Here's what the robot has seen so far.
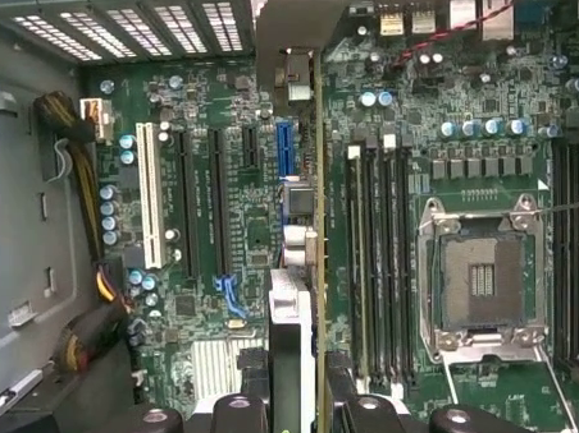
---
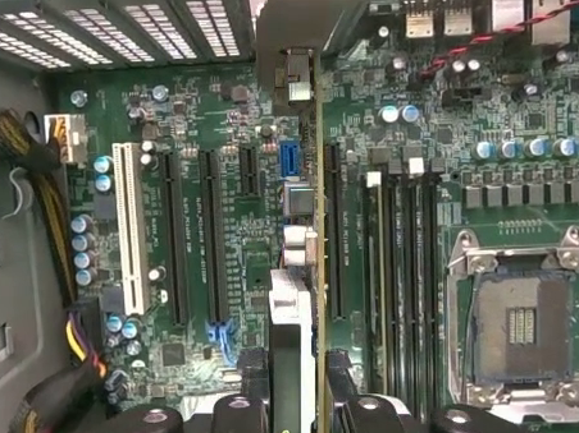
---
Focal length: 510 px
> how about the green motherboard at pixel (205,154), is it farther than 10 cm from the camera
yes
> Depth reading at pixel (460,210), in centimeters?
26.1
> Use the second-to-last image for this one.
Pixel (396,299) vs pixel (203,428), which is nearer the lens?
pixel (203,428)
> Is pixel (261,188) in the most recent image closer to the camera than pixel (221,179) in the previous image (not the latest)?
yes
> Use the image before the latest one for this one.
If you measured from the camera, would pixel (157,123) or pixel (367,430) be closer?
pixel (367,430)
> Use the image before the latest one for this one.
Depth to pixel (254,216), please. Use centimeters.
30.7
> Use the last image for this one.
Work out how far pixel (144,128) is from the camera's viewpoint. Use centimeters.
25.2
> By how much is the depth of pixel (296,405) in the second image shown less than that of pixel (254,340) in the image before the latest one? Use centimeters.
18.0
